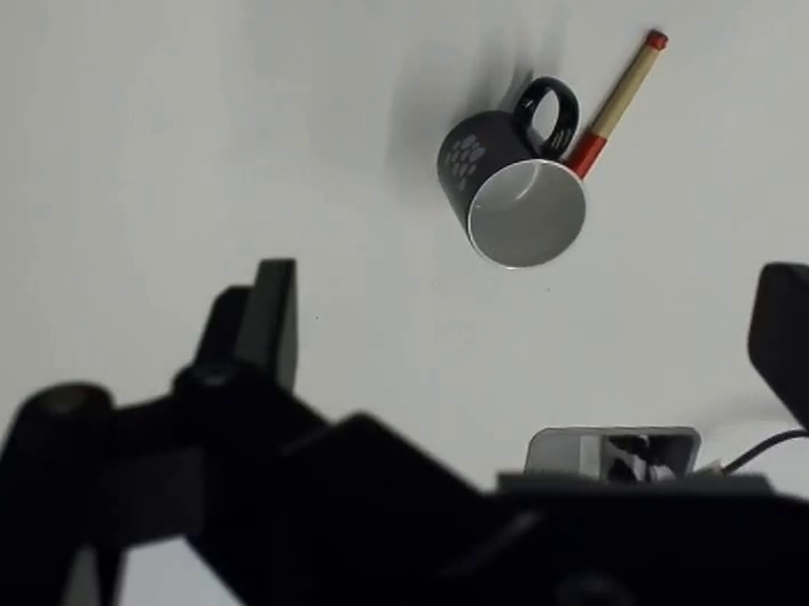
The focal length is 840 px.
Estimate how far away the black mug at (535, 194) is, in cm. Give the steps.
Physical size ~ 11.7 cm
Edges: (492, 111), (564, 250)
Size in the image = sqrt((564 - 492)**2 + (250 - 111)**2) = 157 px
Depth = focal length * physical size / size in the image = 840 * 11.7 / 157 = 62.6 cm
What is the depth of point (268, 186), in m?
0.64
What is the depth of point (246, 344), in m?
0.13
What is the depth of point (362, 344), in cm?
70.1
